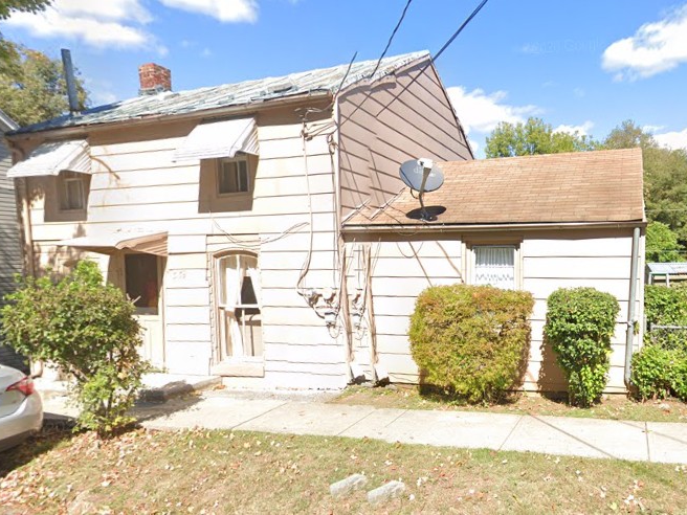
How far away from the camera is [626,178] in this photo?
8625 millimetres

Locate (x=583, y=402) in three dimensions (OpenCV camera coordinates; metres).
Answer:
(3.24, 1.96, 7.22)

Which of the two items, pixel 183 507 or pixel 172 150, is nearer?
pixel 183 507

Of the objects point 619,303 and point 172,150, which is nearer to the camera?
point 619,303

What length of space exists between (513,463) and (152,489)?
353cm

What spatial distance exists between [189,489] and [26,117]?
25.6 meters

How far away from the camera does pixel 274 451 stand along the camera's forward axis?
581 centimetres

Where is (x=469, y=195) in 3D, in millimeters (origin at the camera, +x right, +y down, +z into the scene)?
(2188, -1083, 9257)

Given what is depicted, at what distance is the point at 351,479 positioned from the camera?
4.83 meters

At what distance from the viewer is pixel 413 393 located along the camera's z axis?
8.33 metres

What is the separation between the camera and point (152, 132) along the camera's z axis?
9.61m

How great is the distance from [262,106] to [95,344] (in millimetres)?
4509

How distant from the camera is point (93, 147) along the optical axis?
33.1 ft

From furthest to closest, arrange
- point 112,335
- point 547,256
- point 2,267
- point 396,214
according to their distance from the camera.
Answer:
point 2,267
point 396,214
point 547,256
point 112,335

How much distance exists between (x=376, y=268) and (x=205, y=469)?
169 inches

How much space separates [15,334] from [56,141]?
18.4ft

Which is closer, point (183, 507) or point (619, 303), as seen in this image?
point (183, 507)

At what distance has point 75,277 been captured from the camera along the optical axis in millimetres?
7019

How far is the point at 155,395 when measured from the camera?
8.29 m

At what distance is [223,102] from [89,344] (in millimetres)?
4762

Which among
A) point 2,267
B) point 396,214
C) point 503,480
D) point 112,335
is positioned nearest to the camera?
point 503,480

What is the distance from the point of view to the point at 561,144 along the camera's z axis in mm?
30510

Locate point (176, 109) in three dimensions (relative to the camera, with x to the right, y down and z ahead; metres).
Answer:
(-2.96, -2.63, 9.36)
